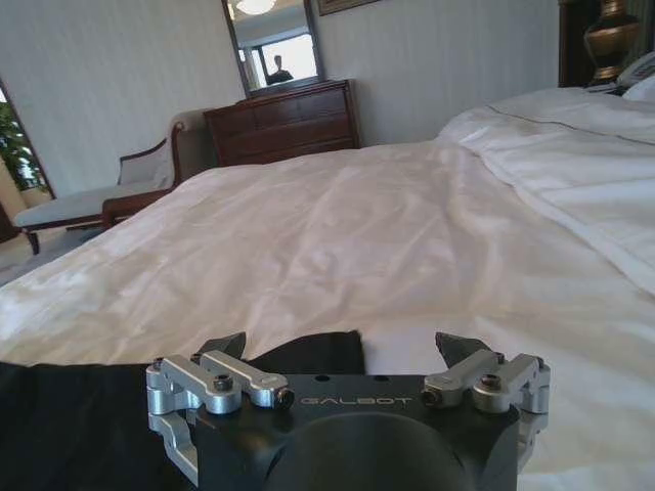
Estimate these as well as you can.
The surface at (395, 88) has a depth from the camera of 3.280 m.
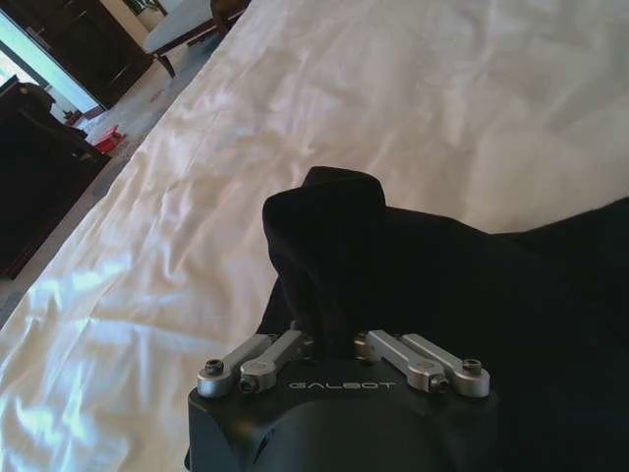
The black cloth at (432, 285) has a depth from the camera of 0.238 m.
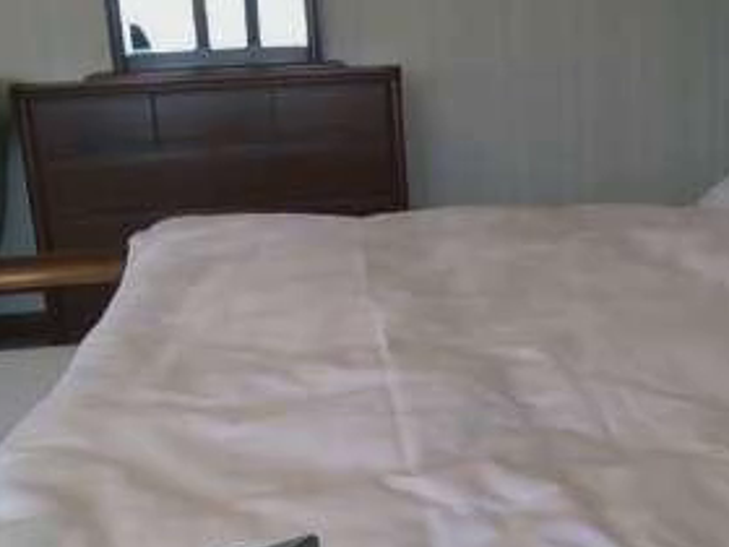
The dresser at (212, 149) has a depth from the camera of 3.256 m.
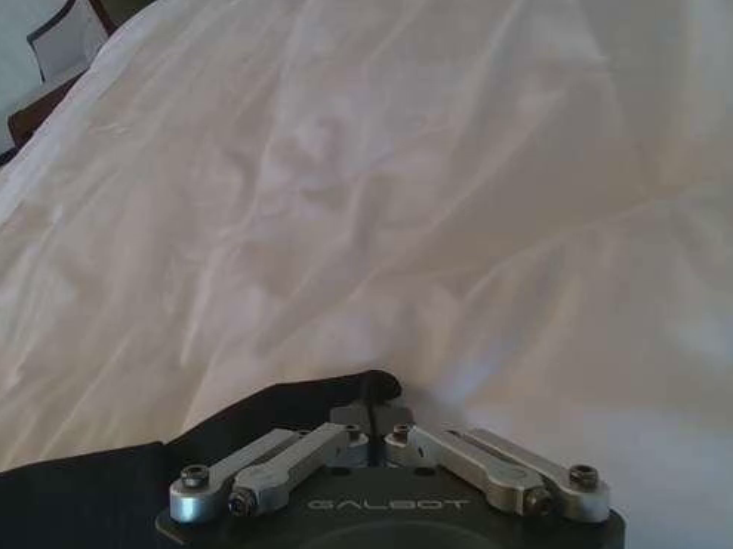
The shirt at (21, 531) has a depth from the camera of 0.259 m.
